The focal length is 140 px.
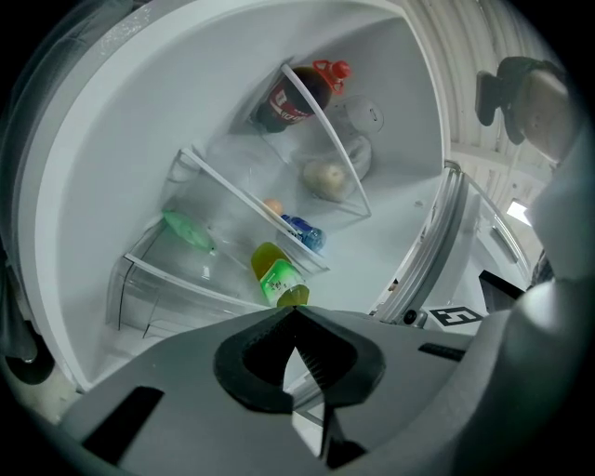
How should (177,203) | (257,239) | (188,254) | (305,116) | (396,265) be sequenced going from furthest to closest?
(257,239)
(188,254)
(177,203)
(396,265)
(305,116)

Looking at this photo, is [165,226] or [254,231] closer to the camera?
[165,226]

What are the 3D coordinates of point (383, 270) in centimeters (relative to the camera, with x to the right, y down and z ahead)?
(21.3, 7.6, 30.7)

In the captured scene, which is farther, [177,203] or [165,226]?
[177,203]

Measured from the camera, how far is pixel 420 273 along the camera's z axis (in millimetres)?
242

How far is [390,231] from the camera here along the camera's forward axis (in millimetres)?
336

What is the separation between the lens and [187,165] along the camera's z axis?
0.675ft

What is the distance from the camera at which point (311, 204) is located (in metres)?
0.580

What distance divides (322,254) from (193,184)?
1.502 feet

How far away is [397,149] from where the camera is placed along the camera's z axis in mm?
334

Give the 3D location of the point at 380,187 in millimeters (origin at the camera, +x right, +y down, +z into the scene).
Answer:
(278, -170, 407)

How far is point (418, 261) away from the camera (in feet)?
0.839

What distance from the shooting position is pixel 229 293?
1.705ft

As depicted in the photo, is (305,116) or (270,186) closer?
(305,116)

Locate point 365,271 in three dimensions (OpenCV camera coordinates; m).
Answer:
(0.178, 0.082, 0.334)

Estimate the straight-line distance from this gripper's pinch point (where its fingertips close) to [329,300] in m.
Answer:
0.282

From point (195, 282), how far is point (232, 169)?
0.406 metres

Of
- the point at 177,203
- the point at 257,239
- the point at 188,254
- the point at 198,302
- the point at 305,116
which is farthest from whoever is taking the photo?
the point at 257,239

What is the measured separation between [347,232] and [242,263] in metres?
0.377

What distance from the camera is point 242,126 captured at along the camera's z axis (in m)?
0.354

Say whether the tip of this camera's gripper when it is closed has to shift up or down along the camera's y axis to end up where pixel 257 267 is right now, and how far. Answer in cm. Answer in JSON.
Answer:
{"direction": "down", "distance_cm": 3.8}

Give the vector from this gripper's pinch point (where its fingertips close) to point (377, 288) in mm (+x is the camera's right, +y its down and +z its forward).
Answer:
(187, 65, 187)

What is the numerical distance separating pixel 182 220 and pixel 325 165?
0.429 metres

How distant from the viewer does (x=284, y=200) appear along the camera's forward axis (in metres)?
0.541

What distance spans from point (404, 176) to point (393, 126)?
6.20 inches

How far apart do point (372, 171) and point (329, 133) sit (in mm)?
319

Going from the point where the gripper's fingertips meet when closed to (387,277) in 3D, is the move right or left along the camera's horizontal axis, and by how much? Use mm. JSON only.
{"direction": "right", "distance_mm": 209}
